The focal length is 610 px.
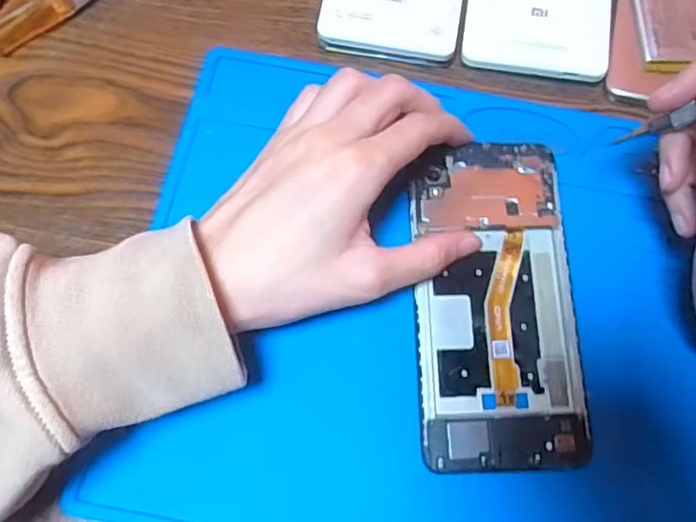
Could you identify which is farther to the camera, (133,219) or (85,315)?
(133,219)

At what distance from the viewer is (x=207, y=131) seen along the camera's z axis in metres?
0.31

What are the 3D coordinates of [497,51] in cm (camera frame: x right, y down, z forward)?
(7.9, -10.9, 31.6)

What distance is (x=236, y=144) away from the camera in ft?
1.01

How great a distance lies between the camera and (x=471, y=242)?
27.2 cm

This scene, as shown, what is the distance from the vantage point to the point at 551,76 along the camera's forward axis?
0.31 metres

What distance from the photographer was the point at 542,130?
0.30 m

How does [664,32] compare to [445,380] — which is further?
[664,32]

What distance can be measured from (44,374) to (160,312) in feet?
0.14

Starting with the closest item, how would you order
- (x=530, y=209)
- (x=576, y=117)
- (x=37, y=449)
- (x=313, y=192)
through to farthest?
1. (x=37, y=449)
2. (x=313, y=192)
3. (x=530, y=209)
4. (x=576, y=117)

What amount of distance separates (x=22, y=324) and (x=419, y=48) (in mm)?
220

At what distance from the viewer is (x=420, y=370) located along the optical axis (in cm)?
26.0

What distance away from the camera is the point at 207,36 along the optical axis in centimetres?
33.0

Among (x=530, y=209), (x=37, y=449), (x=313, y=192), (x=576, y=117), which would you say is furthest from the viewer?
(x=576, y=117)

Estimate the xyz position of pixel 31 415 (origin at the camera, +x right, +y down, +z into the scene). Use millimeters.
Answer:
(-102, 50, 201)

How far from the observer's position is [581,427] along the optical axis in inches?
9.79

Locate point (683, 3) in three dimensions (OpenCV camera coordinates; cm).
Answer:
(17.9, -13.7, 31.9)

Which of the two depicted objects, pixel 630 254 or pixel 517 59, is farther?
pixel 517 59

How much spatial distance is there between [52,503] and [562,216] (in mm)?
253

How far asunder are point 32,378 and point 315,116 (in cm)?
14.4

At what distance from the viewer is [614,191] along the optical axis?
0.29 meters

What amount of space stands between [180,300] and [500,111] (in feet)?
0.61

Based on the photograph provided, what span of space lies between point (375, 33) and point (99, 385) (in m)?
0.21
